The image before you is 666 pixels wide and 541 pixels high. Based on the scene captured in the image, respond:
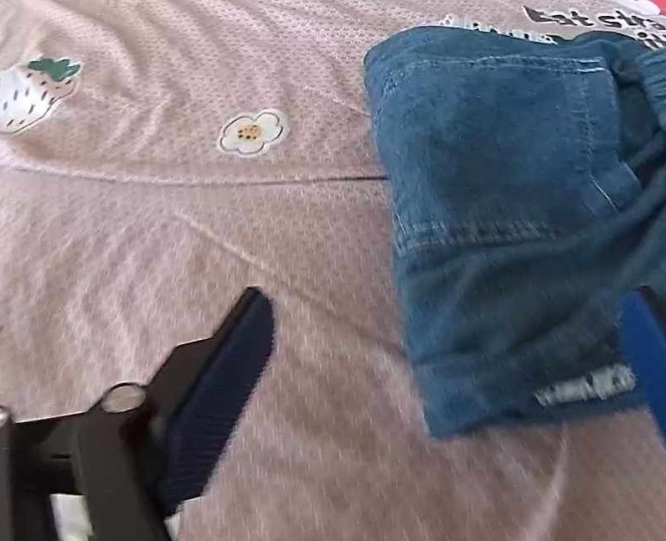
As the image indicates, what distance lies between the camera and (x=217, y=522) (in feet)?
0.479

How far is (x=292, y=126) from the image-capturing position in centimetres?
25.1

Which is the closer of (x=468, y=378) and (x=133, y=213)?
(x=468, y=378)

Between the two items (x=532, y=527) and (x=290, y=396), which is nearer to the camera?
(x=532, y=527)

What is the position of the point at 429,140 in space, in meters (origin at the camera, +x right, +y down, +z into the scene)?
(0.033, -0.045, 0.174)

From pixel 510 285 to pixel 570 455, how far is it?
6.6 centimetres

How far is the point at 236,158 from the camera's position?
23.7 cm

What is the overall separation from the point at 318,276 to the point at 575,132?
0.370 feet

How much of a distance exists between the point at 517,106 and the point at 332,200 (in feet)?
0.284

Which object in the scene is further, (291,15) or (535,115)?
(291,15)

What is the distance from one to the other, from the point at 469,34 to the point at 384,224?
102 mm

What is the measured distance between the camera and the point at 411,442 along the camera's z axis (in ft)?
0.524

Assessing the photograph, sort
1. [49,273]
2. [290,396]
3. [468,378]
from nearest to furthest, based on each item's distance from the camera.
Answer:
[468,378]
[290,396]
[49,273]

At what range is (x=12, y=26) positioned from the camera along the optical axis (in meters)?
0.306

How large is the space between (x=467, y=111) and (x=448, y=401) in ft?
0.350

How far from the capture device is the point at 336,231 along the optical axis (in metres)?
0.210

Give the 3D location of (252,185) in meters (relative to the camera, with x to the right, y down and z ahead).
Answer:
(-0.036, -0.036, 0.226)

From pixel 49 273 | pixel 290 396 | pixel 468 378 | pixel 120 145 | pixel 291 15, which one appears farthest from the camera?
pixel 291 15

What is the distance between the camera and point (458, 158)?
0.552 feet

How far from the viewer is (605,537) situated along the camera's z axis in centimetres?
13.5

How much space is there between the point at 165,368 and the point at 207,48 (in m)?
0.254

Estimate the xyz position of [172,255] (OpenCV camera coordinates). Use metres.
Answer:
(-0.065, -0.004, 0.203)

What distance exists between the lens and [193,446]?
0.260 ft
